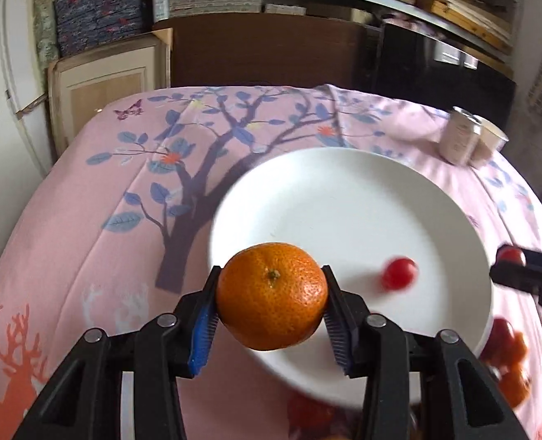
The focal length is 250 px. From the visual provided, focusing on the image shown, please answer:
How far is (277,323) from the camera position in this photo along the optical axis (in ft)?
0.280

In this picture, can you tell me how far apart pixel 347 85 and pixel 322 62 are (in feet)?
0.500

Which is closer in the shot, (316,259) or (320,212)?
(316,259)

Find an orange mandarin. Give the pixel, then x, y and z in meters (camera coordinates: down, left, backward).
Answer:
[272,296], at (0.027, -0.001, -0.087)

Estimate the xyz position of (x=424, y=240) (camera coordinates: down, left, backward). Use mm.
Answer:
(23, -157, -226)

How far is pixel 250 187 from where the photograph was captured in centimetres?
22.7

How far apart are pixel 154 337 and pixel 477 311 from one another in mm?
228

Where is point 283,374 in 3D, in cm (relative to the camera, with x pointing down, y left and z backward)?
(8.4, -0.7, -12.0)

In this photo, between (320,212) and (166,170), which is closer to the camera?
(320,212)

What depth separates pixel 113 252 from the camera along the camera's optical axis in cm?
19.7

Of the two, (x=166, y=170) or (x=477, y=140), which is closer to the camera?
(x=166, y=170)

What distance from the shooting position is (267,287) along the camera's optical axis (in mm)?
89

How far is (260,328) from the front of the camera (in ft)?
0.280

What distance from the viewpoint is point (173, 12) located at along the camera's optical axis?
0.730 m

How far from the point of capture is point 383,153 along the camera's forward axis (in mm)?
339

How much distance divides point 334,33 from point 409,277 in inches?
40.87

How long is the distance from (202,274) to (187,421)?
117 mm

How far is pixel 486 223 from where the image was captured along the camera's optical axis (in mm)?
257

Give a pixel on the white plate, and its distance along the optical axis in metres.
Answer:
[348,203], 0.252 metres
